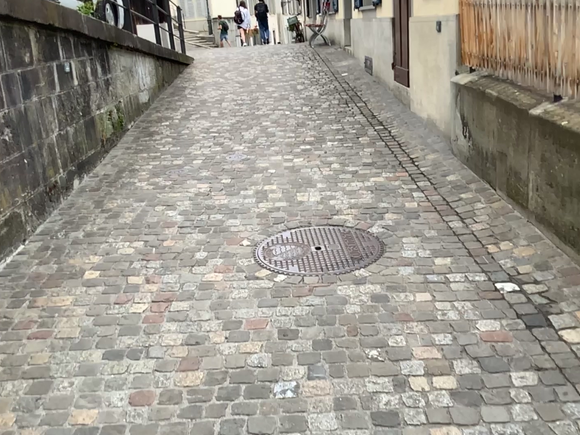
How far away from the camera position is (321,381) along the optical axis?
248 cm

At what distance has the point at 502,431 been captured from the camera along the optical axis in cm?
216

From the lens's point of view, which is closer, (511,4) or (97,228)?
(511,4)

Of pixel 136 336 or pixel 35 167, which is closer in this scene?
pixel 136 336

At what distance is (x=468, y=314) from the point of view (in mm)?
2914

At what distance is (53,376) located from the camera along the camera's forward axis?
262cm

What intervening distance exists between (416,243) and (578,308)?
40.9 inches

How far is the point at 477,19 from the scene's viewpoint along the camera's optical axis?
4558 millimetres

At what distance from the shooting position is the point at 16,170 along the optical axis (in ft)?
12.6

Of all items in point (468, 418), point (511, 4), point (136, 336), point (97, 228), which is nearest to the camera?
point (468, 418)

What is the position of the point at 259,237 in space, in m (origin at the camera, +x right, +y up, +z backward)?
(-0.18, -0.12, -3.97)

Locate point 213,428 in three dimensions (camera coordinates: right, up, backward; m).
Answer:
(-0.26, -0.72, -2.25)

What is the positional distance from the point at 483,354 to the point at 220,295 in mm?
1304

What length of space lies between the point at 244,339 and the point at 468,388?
963 mm

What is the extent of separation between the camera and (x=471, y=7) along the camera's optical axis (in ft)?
15.1

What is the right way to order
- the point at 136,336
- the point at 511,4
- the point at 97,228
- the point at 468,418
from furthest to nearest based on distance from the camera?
the point at 97,228 → the point at 511,4 → the point at 136,336 → the point at 468,418

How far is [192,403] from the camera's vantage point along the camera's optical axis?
2390 millimetres

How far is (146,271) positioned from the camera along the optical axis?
3.58m

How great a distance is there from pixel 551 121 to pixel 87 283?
259 cm

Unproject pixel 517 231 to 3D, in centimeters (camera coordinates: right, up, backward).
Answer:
(132, -8, -376)

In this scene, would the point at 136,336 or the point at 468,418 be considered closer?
the point at 468,418

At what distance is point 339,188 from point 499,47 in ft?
4.76

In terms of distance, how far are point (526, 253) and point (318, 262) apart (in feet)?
3.67
